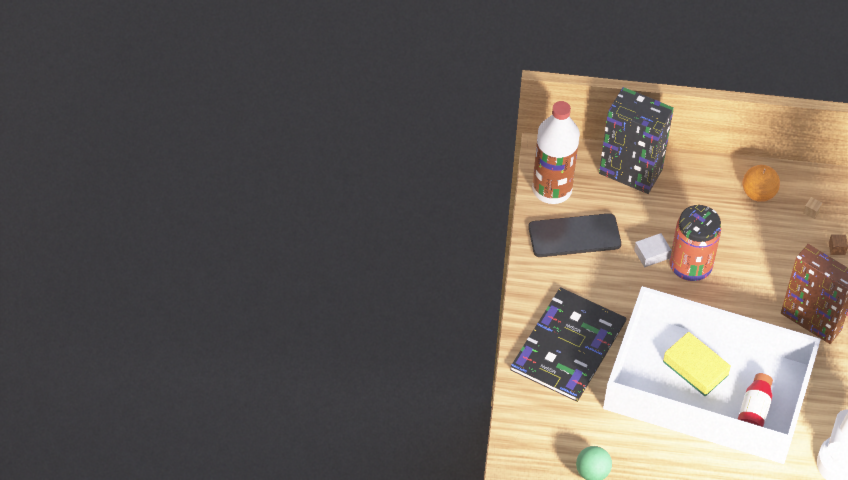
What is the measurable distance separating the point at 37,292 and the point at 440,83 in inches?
41.61

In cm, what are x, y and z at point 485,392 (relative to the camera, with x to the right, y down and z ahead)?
(12.9, 32.1, 474.4)

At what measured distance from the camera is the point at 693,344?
12.068ft

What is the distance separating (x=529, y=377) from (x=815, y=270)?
0.491 m

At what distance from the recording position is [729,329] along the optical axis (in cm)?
369.2

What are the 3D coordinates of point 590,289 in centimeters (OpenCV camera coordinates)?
(27.9, 8.3, 377.6)

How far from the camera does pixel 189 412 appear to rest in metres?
4.698

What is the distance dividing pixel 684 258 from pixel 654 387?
230 mm

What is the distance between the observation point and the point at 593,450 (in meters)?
3.533

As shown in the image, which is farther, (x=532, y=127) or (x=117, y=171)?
(x=117, y=171)

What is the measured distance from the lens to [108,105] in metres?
5.165

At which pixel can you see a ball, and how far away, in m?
(594, 463), 3.522 m

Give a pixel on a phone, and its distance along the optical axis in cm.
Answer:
(574, 235), 383.0 cm

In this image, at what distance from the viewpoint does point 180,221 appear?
498.1 cm

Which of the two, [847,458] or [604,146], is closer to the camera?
[847,458]

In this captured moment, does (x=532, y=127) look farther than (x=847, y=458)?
Yes

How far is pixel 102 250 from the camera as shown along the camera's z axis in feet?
16.177

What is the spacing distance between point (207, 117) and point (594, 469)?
1908 mm

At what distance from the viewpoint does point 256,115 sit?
5159mm
